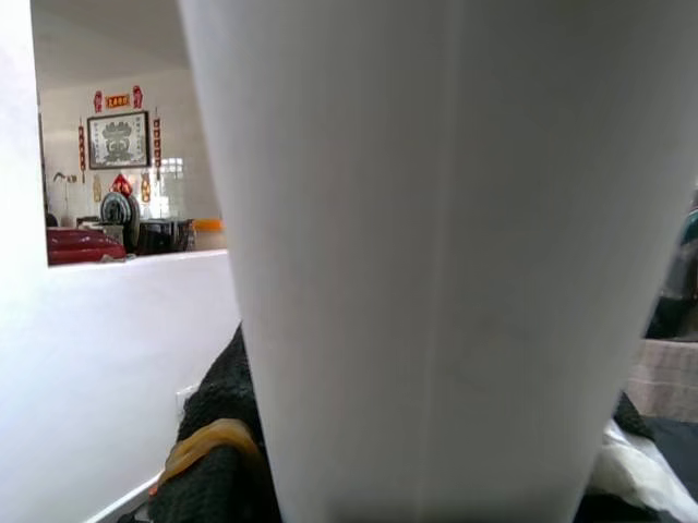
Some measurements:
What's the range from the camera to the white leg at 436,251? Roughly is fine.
Depth: 5 cm.

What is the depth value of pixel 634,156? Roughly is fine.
5 cm, roughly.

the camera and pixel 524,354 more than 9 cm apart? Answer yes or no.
No.

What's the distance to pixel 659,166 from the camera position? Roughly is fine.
That's 5 cm.

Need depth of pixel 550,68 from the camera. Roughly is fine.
5 cm from the camera.

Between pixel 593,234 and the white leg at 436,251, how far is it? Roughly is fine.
roughly 2 cm

